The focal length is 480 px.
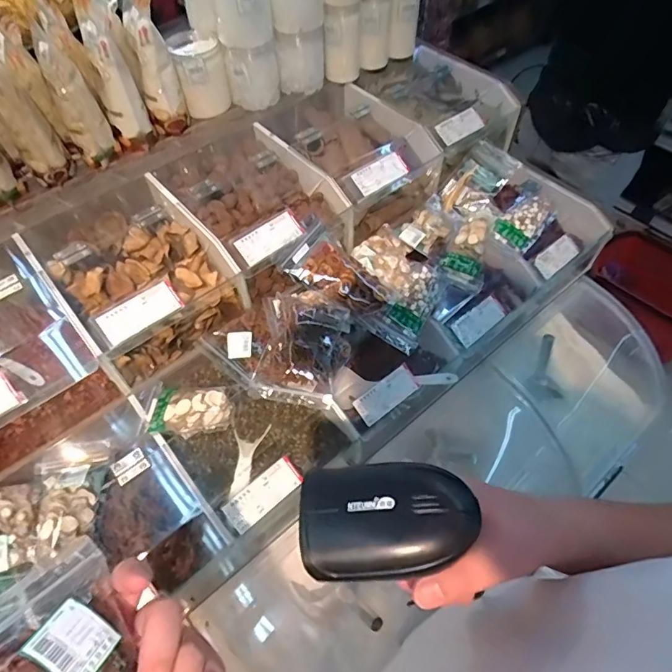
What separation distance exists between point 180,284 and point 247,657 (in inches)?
23.23

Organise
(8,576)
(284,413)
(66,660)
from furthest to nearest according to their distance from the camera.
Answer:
(284,413)
(8,576)
(66,660)

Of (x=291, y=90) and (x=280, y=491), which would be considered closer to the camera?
(x=280, y=491)

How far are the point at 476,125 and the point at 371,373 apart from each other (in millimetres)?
453

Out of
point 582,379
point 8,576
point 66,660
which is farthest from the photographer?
point 582,379

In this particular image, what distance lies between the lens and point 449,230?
0.785 metres

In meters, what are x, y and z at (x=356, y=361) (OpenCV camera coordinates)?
(0.032, 0.038, 0.741)

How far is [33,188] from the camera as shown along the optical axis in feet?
2.303

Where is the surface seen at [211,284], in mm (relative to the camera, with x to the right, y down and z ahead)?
(-173, -72, 670)

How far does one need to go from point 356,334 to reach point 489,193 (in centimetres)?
34.5

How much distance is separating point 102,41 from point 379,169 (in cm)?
40.5

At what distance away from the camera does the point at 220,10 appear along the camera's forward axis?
0.707 metres

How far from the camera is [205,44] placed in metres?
0.762

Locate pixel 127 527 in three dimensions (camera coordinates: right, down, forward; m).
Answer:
(-0.249, 0.229, 0.577)

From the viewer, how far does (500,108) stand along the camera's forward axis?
0.865 m

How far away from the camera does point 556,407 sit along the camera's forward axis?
39.29 inches

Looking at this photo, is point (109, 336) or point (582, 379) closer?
point (109, 336)

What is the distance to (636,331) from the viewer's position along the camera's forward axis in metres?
0.893

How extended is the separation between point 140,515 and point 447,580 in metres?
0.430

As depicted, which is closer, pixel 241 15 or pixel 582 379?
pixel 241 15

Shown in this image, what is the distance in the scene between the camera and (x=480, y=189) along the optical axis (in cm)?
80.4

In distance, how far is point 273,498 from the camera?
579 mm

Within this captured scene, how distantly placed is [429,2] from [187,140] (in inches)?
82.84
